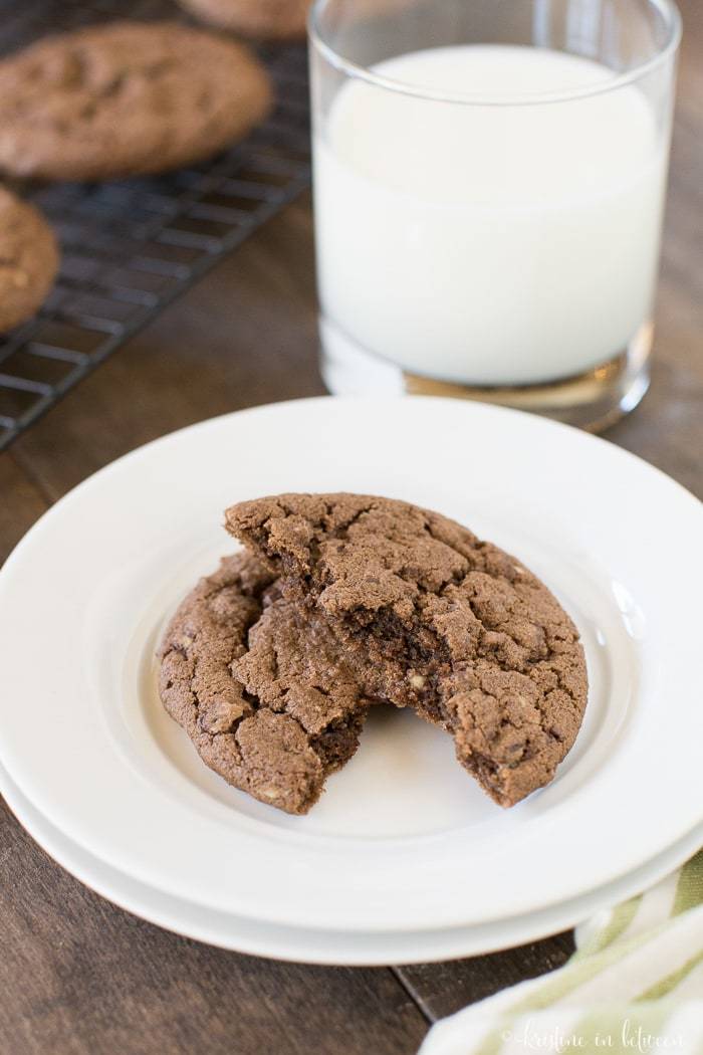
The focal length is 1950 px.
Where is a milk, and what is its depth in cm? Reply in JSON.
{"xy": [488, 216], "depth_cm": 44.4}
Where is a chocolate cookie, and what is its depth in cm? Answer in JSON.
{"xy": [434, 627], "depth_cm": 37.6}
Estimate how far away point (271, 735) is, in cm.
36.9
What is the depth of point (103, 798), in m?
0.359
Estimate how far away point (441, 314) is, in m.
0.466
